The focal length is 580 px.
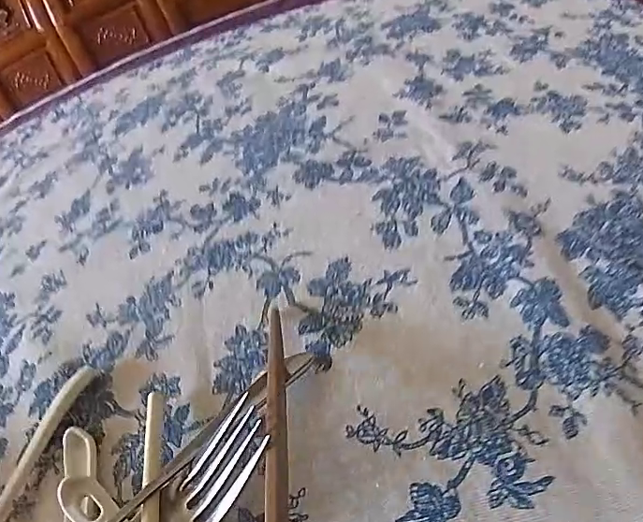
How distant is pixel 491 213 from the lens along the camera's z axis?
0.772ft

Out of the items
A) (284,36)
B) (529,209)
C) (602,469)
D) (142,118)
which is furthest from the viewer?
(284,36)

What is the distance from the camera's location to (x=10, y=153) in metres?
0.525

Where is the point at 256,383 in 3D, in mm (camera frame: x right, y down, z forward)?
(-23, 42, 197)

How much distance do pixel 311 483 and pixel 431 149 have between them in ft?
0.606

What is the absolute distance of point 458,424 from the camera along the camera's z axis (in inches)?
6.54

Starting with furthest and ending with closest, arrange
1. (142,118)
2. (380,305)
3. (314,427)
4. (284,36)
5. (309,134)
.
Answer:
(284,36) → (142,118) → (309,134) → (380,305) → (314,427)

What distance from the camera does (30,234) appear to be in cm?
35.7

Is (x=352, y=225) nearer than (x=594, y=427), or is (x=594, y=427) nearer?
(x=594, y=427)

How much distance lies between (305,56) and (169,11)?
0.826 m

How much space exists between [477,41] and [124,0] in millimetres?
969

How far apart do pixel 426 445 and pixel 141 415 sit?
107mm

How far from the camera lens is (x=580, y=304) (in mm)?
188

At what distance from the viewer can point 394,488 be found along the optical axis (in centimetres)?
15.5

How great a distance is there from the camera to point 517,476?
14.8 cm

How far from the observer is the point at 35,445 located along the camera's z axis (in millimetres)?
195

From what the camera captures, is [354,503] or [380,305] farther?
[380,305]

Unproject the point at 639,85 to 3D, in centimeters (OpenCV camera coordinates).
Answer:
(18.7, -11.5, 29.7)

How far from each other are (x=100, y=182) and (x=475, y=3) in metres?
0.343

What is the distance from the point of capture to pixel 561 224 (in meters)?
0.221

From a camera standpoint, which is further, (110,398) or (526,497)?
(110,398)

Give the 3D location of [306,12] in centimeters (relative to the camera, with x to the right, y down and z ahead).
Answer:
(-1.0, -25.5, 54.9)

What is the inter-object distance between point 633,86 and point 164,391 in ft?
0.998
